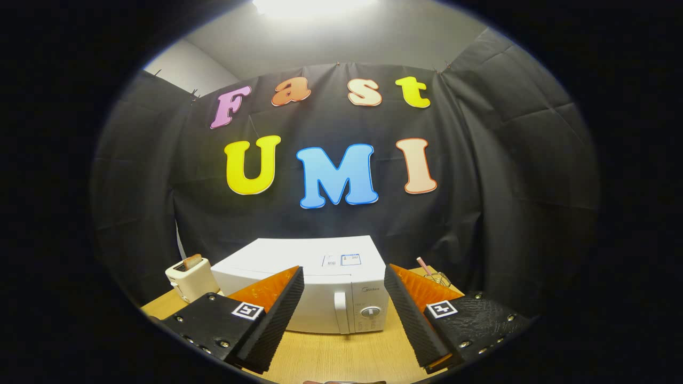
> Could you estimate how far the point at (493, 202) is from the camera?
Roughly 576 mm from the viewpoint.
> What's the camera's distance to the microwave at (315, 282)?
Looks like 288 mm.
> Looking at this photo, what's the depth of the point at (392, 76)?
781 mm, roughly.
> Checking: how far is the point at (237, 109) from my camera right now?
The depth is 723 mm.
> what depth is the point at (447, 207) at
I'd say 724 mm.
